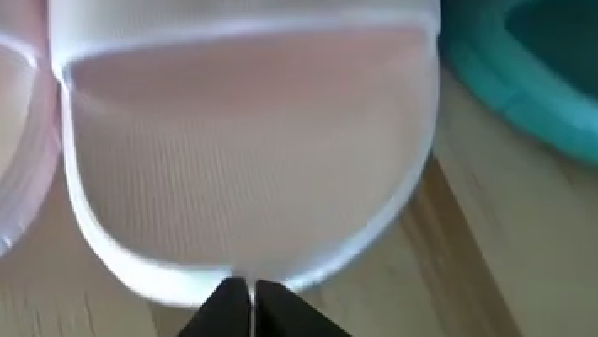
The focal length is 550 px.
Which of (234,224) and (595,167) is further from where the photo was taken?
(595,167)

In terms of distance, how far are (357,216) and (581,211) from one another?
0.071 metres

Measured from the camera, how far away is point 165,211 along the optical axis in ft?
0.406

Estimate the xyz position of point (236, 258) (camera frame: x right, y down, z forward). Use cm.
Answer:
(-1.4, 2.0, 12.2)

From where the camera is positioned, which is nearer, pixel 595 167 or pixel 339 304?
pixel 339 304

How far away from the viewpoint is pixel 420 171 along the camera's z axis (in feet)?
0.453

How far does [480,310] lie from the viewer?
0.148 m

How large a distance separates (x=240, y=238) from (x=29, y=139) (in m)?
0.059

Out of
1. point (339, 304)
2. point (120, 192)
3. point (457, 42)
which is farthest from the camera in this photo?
point (457, 42)

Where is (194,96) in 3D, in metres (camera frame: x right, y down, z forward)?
(-0.026, -0.018, 0.135)

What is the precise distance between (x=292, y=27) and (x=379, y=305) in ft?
0.242

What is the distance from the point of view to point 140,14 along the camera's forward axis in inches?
4.86

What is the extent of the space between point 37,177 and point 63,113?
19 millimetres

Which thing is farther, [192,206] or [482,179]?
[482,179]

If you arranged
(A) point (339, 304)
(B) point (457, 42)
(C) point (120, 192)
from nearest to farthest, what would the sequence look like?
(C) point (120, 192) → (A) point (339, 304) → (B) point (457, 42)

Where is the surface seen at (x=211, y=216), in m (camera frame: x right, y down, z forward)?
(-0.021, 0.011, 0.125)

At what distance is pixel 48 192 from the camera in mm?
149

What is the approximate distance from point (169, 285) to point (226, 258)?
1.6 cm

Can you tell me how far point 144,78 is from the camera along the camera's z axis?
132 mm

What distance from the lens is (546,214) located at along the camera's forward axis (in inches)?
6.36

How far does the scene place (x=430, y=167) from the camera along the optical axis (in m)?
0.164

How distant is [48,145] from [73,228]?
0.025m

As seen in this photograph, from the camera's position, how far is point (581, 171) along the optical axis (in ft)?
0.553
